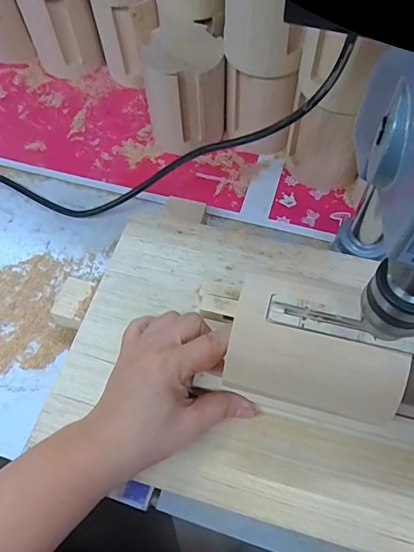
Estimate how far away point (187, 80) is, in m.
0.41
